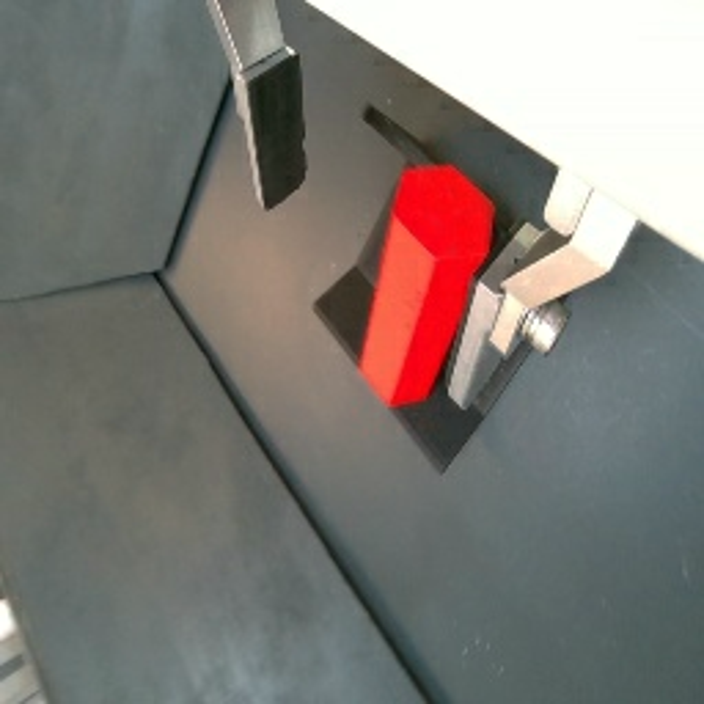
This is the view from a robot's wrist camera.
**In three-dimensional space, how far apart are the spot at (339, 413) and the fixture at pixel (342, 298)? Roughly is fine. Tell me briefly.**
approx 75 mm

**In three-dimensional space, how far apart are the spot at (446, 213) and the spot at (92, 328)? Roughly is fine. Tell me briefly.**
approx 362 mm

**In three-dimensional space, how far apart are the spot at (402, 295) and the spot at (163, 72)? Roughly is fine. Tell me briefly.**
approx 273 mm

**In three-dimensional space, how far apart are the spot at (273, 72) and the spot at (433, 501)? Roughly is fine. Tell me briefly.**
approx 236 mm

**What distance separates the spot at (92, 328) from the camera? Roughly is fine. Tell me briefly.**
It's 411 mm away.

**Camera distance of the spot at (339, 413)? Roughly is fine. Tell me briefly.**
Somewhere near 337 mm.

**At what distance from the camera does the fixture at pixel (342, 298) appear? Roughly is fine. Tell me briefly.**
The depth is 298 mm.

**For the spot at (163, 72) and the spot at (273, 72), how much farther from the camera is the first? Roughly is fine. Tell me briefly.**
Around 210 mm deeper.

